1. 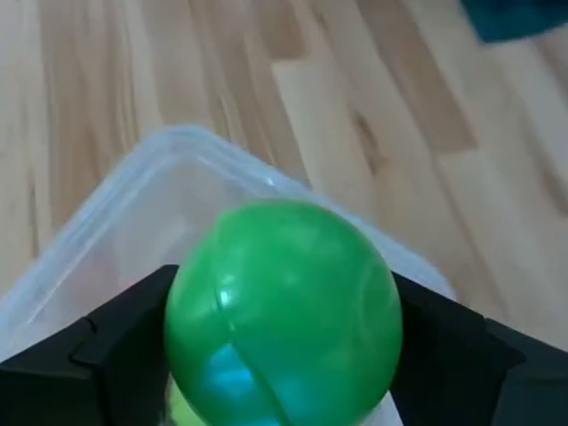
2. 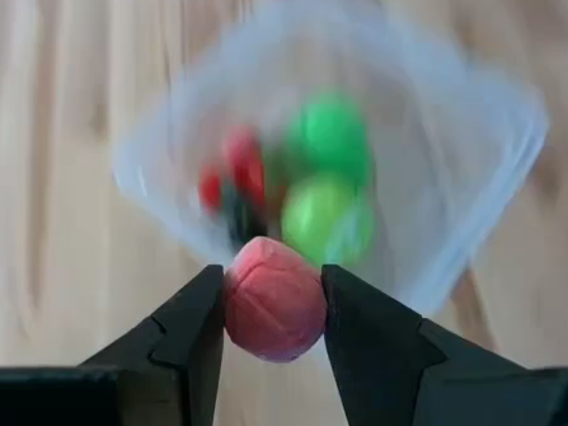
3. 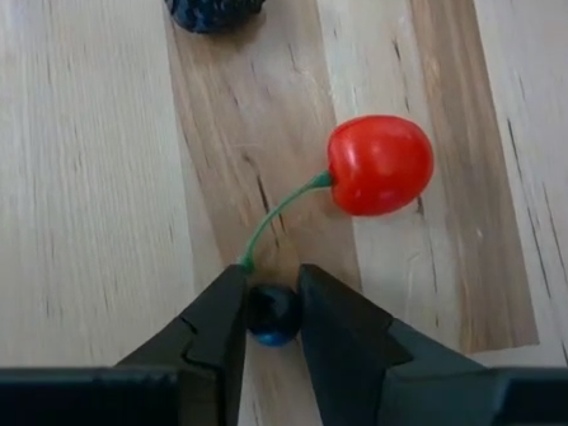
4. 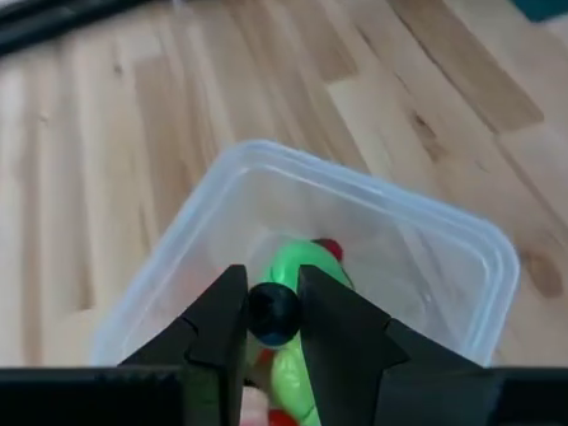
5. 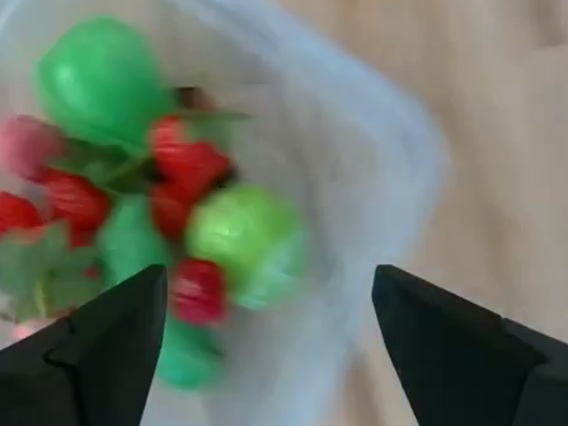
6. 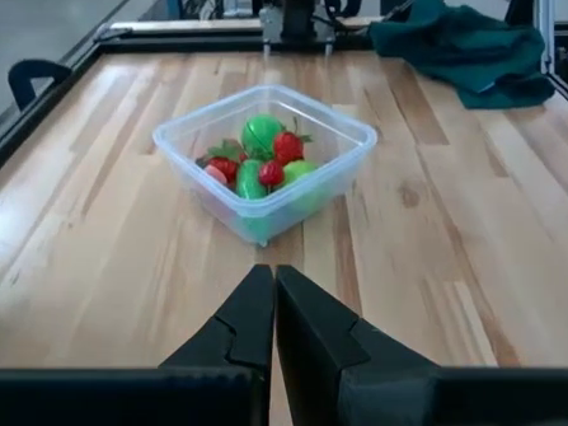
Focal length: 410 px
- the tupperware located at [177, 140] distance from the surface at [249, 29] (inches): 17
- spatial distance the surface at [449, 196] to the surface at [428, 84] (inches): 10
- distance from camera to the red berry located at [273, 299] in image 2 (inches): 4
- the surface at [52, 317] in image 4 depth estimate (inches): 11
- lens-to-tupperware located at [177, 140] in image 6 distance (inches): 16
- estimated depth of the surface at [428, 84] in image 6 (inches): 25
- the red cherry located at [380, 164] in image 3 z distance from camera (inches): 4
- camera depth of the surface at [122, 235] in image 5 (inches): 6
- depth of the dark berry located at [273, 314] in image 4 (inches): 4
